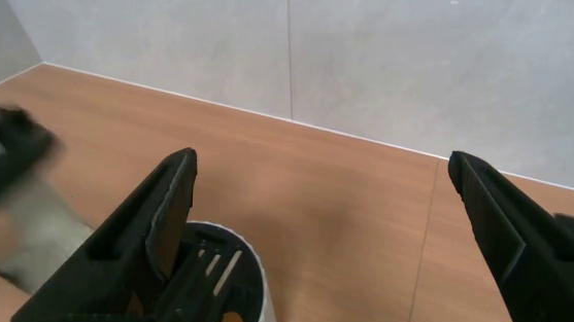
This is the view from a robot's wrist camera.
The surface at (207, 209) is how far from the surface at (285, 147)?
=> Around 21 cm, point to point.
How much distance lies between the surface at (299, 91) and the surface at (356, 321), point to point?
=> About 42 cm.
What depth does the camera see the surface at (553, 76) at?
=> Maybe 45 cm.
Depth estimate for the surface at (207, 209), please.
=> Maybe 58 cm.
Give me the depth of the surface at (356, 321).
=> Its depth is about 41 cm.
Tell me the distance between the camera and the surface at (445, 253).
=> Maybe 48 cm.
